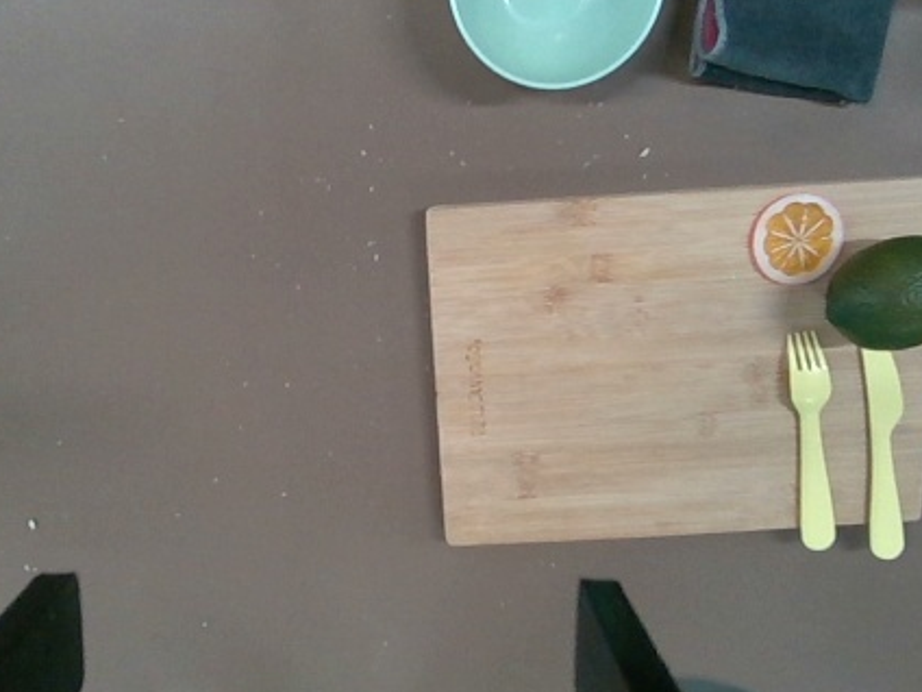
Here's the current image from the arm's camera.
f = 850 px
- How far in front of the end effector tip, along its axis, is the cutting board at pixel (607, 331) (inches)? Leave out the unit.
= 15.1
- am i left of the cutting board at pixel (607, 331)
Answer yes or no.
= Yes
